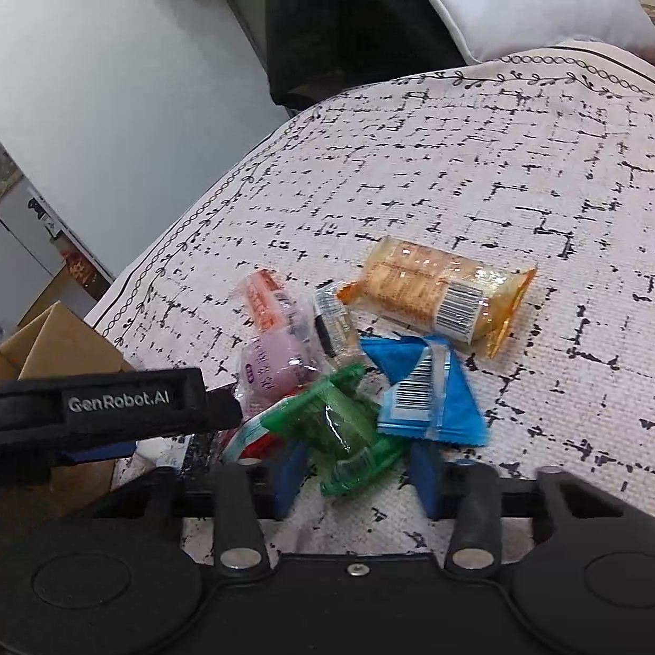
Horizontal position check: is the cracker packet located at <462, 300> right or left of the box located at <56, 345> in the image? right
in this photo, which way does the blue packet located at <427, 400> have to slide to end up at the box located at <56, 345>: right or left? left
To reach the blue packet located at <427, 400> in this image, which way should the cracker packet located at <462, 300> go vertically? down
Check this for me: is the cracker packet located at <462, 300> narrower than 6 cm? yep
